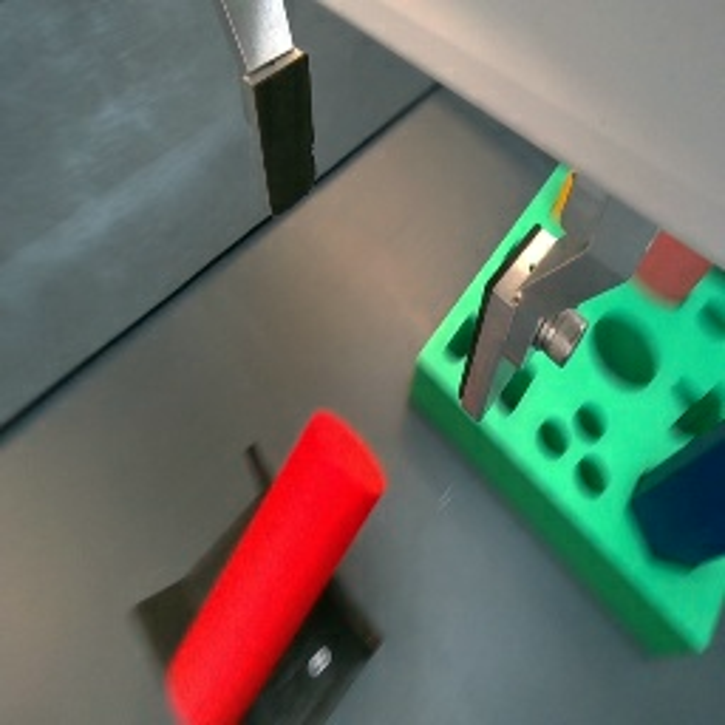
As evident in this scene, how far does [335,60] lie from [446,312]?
237mm

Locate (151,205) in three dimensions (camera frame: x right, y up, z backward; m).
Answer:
(-0.179, 0.104, -0.387)

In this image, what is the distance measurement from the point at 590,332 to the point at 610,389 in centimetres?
3.9

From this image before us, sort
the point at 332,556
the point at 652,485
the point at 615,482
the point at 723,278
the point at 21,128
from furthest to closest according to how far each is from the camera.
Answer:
the point at 723,278, the point at 21,128, the point at 615,482, the point at 652,485, the point at 332,556

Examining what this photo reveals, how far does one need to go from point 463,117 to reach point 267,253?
26.9cm

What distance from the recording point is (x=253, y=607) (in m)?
0.232

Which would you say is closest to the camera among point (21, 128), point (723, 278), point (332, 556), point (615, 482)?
point (332, 556)

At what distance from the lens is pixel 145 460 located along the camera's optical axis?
1.149 ft

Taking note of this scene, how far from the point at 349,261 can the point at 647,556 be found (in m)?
0.299

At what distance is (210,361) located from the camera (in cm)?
38.6

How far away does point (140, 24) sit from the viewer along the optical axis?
0.373 m

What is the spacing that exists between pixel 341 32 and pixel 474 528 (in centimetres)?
39.7

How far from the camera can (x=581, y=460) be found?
31.9 centimetres

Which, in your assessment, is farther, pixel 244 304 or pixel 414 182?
pixel 414 182

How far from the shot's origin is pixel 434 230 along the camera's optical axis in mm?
454

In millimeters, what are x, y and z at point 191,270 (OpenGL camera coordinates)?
(-151, 64, -409)

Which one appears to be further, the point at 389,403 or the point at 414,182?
the point at 414,182

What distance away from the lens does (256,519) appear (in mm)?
243

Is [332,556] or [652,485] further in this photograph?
[652,485]

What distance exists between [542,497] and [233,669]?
0.220 meters

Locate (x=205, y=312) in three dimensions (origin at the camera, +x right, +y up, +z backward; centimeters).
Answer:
(-13.6, 3.4, -40.3)

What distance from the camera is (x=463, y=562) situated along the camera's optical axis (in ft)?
1.091

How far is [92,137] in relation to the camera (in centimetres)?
36.2
